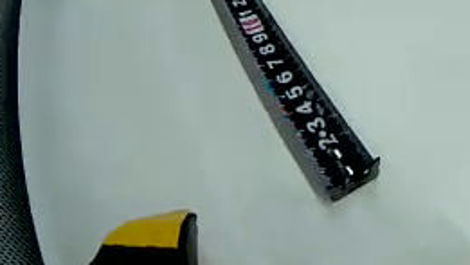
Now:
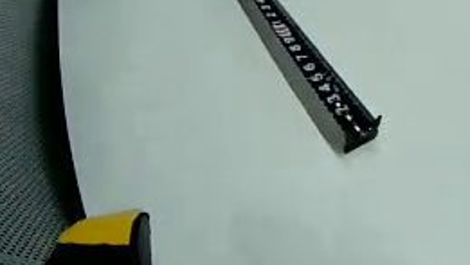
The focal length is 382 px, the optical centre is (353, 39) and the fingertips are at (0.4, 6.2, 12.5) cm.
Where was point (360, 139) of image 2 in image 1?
[352, 184]
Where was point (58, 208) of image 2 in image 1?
[25, 261]
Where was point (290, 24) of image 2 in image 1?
[263, 14]
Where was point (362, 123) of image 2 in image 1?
[356, 163]
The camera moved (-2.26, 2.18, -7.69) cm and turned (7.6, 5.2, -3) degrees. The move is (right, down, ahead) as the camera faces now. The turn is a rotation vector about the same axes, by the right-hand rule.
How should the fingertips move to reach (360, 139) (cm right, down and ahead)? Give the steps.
In image 1: (352, 184)
Lens distortion: small
Without the rotation = (352, 184) rotated by (-7.6, -5.2, 3) degrees = (307, 245)
Parallax in y = 245 - 139 = 106 px
Pixels from centre = 245 - 39 = 206 px
Depth = (focal length · move down - pixels from centre · move ahead) / parallax = (382 · 2.18 - 206 · (-7.69)) / 106 = (832.76 - (-1584.14)) / 106 = 2416.9 / 106 = 22.8 cm
Right of the camera ≈ 0.5 cm
Down from the camera ≈ 6.1 cm
From the fingertips = (right, down, depth) - fingertips = (0.5, 6.1, 22.8) - (0.4, 6.2, 12.5) = (0.1, -0.1, 10.3) cm
Would closing now pinch that exact spot? no
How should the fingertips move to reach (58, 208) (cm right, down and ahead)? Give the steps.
In image 1: (25, 261)
Lens distortion: too large to triangulate
Depth ≈ 18.1 cm
Right of the camera ≈ -19.9 cm
Down from the camera ≈ 11.4 cm
From the fingertips = (right, down, depth) - fingertips = (-19.9, 11.4, 18.1) - (0.4, 6.2, 12.5) = (-20.3, 5.2, 5.6) cm
Would closing now pinch that exact spot? no
